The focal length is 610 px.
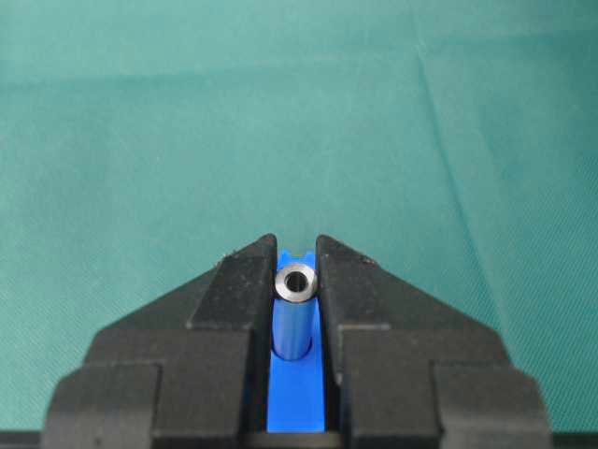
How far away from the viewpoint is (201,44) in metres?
0.319

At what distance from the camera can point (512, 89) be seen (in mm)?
306

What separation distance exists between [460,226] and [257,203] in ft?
0.297

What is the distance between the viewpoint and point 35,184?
0.277 meters

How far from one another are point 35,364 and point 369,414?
0.195 m

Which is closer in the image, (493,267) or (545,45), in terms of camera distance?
(493,267)

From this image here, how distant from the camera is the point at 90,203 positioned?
0.272 meters

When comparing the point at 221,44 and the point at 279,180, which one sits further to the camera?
the point at 221,44

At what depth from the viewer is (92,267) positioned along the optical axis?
0.843 ft

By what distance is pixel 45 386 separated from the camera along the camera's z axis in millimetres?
233

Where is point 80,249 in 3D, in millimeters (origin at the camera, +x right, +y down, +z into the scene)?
(-92, 7, 261)

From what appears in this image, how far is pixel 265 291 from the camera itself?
4.98 inches

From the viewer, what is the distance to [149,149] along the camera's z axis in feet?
0.940

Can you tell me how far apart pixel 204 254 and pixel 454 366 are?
0.186 m

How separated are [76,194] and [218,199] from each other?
0.211 feet

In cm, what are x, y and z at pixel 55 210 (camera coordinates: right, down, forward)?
(-10.7, -1.0, 27.0)

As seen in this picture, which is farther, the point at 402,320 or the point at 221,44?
the point at 221,44

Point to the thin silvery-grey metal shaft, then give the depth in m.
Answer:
(294, 282), 0.145 m
